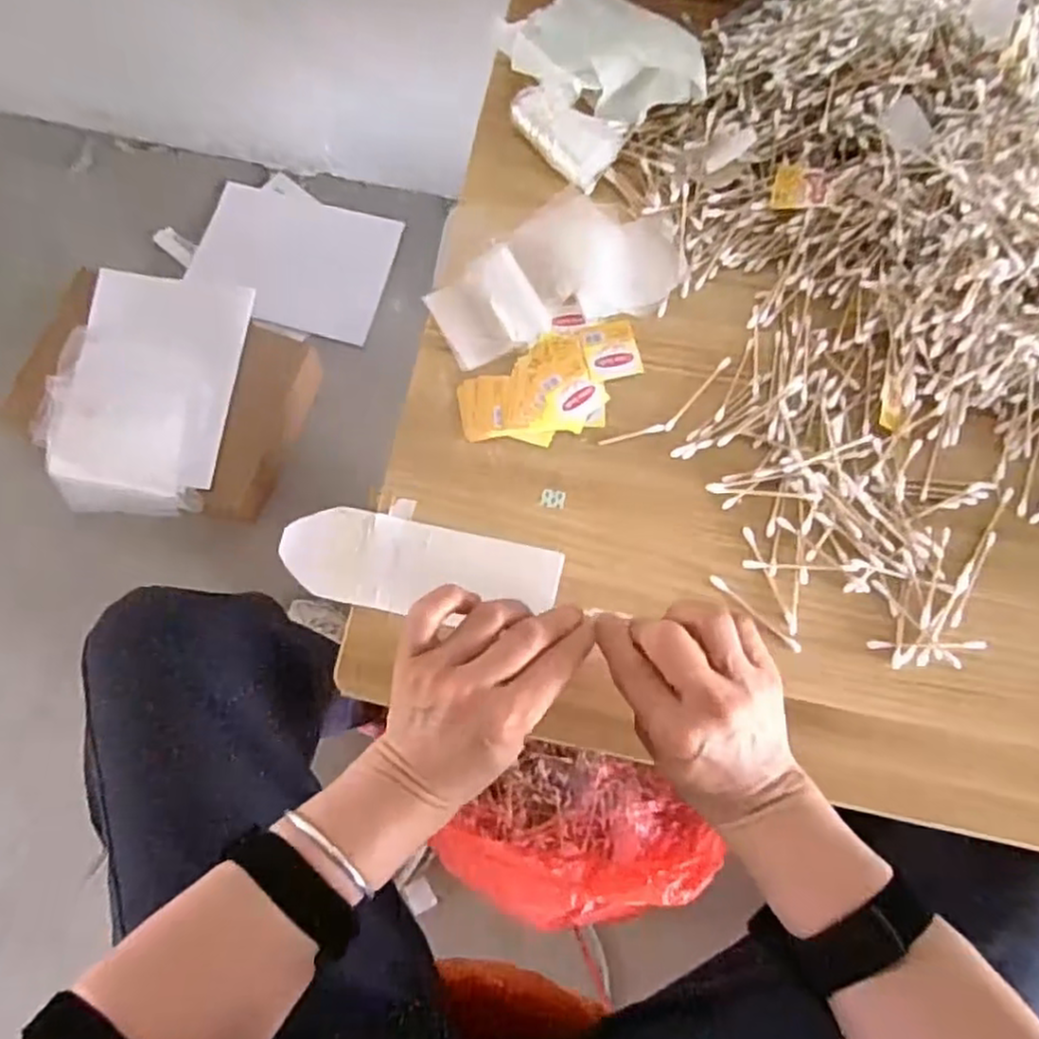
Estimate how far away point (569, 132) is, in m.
0.55
